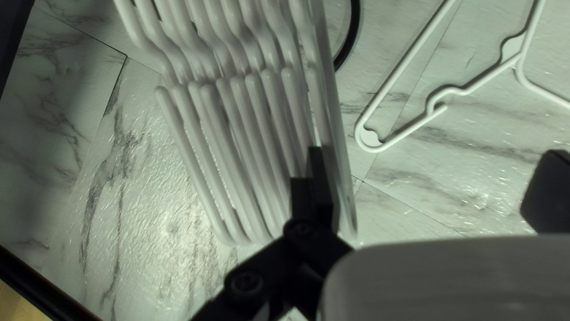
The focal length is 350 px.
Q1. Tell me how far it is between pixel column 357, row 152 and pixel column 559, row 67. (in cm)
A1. roughly 18.3cm

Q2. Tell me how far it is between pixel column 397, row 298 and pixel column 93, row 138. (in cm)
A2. roughly 44.9cm

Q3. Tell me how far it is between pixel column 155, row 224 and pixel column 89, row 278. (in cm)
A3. roughly 12.0cm

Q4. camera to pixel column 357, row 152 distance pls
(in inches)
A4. About 14.1in.

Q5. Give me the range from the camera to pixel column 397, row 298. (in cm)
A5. Roughly 7.2cm from the viewpoint.

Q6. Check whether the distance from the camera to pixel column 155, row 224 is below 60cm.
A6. Yep

